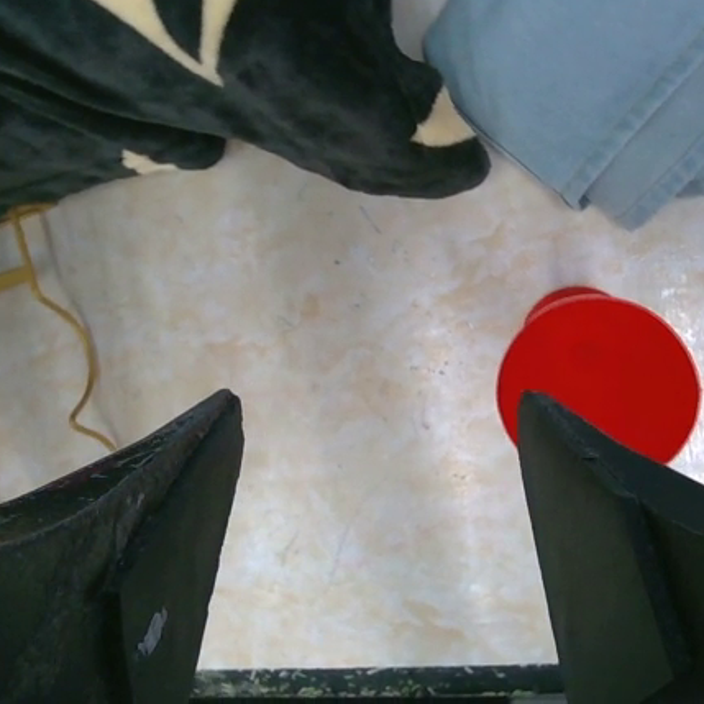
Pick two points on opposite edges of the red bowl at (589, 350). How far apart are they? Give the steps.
Actual size ≈ 7.9 cm
Edge pixels: (504, 358), (699, 385)
Apparent size = √((699 - 504)² + (385 - 358)²) = 197 px
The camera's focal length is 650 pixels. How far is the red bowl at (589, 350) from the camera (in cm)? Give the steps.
Distance from the camera = focal length × actual size / apparent size = 650 × 7.9 / 197 = 26.1 cm
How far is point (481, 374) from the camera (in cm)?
44.9
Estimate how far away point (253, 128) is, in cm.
40.0
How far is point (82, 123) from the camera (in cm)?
37.9
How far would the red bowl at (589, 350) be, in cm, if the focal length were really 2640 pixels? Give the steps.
Distance from the camera = focal length × actual size / apparent size = 2640 × 7.9 / 197 = 105.9 cm
